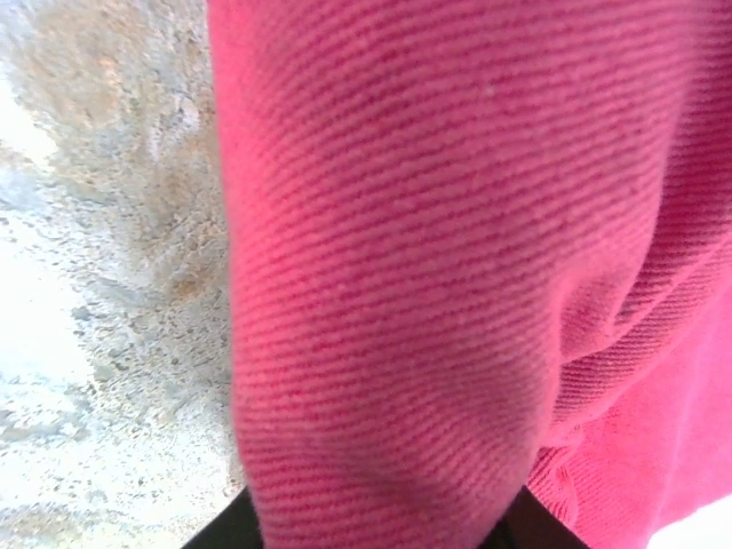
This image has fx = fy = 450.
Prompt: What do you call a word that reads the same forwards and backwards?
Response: A palindrome

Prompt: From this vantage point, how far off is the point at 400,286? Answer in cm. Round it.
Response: approx. 6 cm

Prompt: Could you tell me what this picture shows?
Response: A close-up of a bunched, reddish-pink ribbed cloth against a pale, mottled, stone-like surface, with dark gripper tips at the bottom edge.

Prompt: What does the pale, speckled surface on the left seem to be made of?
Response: Stone or concrete, by the look of it

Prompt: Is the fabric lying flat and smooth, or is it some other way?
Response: Bunched up, with folds

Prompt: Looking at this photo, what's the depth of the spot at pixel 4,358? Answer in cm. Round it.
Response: approx. 8 cm

